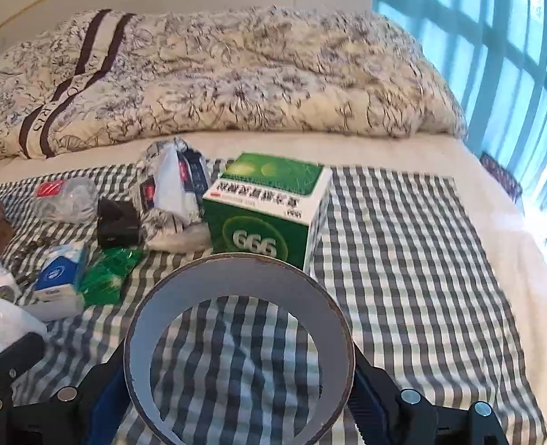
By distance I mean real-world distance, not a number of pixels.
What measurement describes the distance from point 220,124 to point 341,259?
34.5 cm

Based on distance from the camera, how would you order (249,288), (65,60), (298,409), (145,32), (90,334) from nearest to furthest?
(249,288) → (298,409) → (90,334) → (65,60) → (145,32)

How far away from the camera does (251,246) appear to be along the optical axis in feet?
0.80

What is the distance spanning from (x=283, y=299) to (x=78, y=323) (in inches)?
8.52

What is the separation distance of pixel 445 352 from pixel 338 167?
27.9cm

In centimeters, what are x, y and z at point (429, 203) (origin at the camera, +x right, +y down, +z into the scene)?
(22.2, -3.4, 35.8)

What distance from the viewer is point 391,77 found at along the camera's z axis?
47.4 cm

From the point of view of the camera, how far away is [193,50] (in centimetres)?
65.9

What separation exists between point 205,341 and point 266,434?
8.9 cm

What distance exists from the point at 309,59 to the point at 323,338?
2.002 ft

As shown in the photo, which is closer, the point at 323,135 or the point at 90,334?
the point at 90,334

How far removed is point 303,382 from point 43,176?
0.57 metres

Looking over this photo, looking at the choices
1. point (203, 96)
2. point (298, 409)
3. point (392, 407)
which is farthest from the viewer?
point (203, 96)

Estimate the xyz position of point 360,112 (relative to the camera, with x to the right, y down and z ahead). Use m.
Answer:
(0.159, -0.200, 0.463)

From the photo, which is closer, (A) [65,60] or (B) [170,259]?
(B) [170,259]

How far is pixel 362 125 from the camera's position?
0.48 meters

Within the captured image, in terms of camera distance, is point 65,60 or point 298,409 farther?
point 65,60

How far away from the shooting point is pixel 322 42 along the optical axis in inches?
22.83

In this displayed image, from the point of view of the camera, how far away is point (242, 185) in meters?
0.23

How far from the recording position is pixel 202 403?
172 mm

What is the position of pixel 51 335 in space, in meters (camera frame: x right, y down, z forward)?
(-0.210, 0.101, 0.190)

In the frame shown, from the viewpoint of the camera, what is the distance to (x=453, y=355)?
200mm

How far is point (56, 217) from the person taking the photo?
0.30 metres
